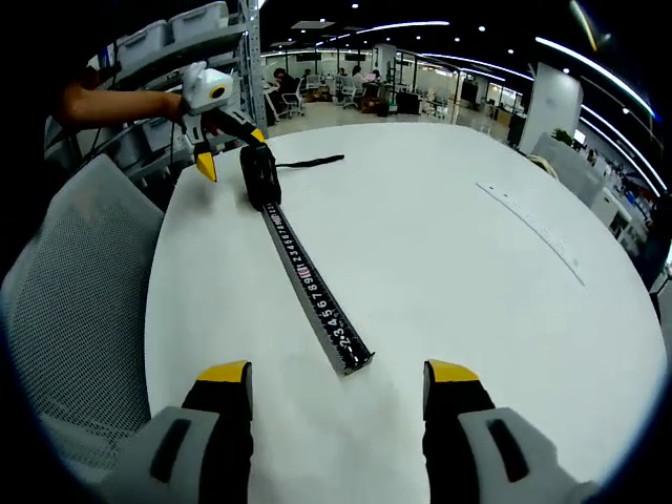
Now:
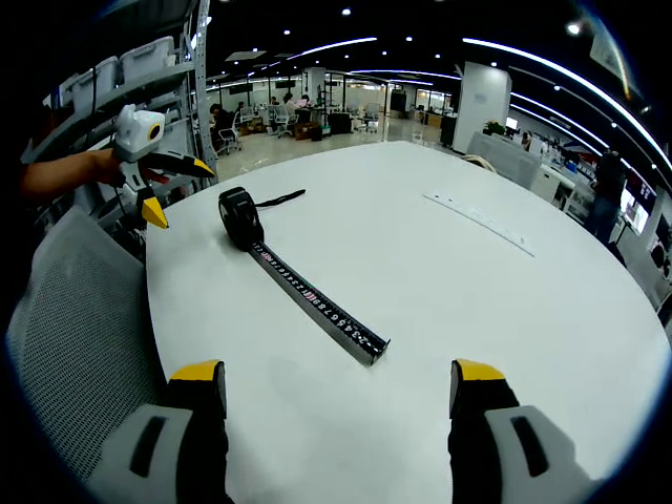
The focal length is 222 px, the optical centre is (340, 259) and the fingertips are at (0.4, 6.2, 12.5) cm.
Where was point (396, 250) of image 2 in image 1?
[428, 238]
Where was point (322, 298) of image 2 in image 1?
[316, 278]
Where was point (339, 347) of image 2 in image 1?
[318, 343]
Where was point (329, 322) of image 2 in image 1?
[312, 310]
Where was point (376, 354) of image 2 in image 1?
[354, 364]
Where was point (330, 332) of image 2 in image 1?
[312, 322]
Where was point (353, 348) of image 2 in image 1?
[329, 350]
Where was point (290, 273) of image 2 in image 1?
[293, 241]
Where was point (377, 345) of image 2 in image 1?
[359, 354]
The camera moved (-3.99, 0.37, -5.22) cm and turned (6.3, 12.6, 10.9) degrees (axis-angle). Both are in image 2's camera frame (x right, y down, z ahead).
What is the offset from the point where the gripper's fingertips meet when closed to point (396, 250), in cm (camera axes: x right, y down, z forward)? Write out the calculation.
In image 1: (428, 238)
Lens distortion: too large to triangulate
Depth ≈ 33.1 cm
Right of the camera ≈ 8.6 cm
Down from the camera ≈ -1.4 cm
From the fingertips = (right, down, depth) - fingertips = (8.6, -1.4, 33.1) - (0.4, 6.2, 12.5) = (8.2, -7.6, 20.6) cm
Is that point where the fingertips would close? no
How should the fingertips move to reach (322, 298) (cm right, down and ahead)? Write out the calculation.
In image 1: (316, 278)
Lens distortion: small
With the camera's turn undone = (316, 278) rotated by (-6.3, -12.6, -10.9) degrees = (271, 314)
Shift in x = 271 - 322 = -51 px
Pixels from centre = 271 - 340 = -69 px
Depth = (focal length × move right - pixels from centre × move ahead) / shift = (222 × (-3.99) - (-69) × (-5.22)) / (-51) = (-885.78 - 360.18) / (-51) = -1245.96 / (-51) = 24.4 cm
Right of the camera = (x - centre x) × depth / focal length = (322 - 340) × 24.4 / 222 = -2.0 cm
Down from the camera = (y - centre y) × depth / focal length = (298 - 259) × 24.4 / 222 = 4.3 cm
From the fingertips = (right, down, depth) - fingertips = (-2.0, 4.3, 24.4) - (0.4, 6.2, 12.5) = (-2.4, -1.9, 11.9) cm
Is that point where the fingertips would close? no
